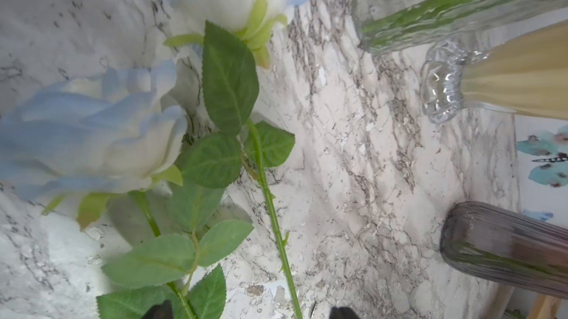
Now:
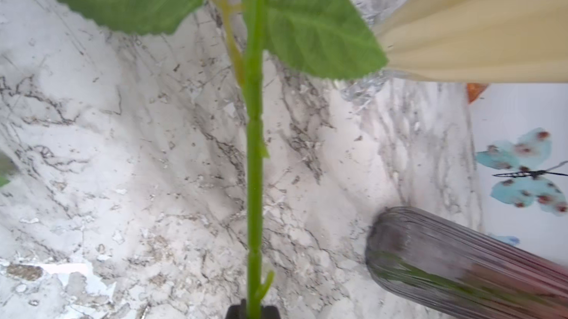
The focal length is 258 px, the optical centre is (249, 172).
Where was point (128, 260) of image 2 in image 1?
[305, 273]
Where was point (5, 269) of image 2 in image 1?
[246, 290]
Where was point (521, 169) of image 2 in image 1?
[559, 155]
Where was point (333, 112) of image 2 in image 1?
[422, 134]
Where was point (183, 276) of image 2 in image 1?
[334, 279]
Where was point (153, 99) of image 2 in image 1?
[320, 153]
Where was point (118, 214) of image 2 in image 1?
[301, 241]
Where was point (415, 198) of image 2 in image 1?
[473, 191]
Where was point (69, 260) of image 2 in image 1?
[276, 278]
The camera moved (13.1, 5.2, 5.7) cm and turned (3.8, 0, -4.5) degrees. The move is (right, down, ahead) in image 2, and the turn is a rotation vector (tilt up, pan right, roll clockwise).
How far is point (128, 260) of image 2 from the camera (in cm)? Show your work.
In image 1: (305, 273)
Lens distortion: small, but non-square pixels can throw off triangulation
Depth ≈ 18.2 cm
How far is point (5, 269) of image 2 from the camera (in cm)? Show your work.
In image 1: (246, 290)
Lens distortion: small, but non-square pixels can throw off triangulation
Depth ≈ 14.9 cm
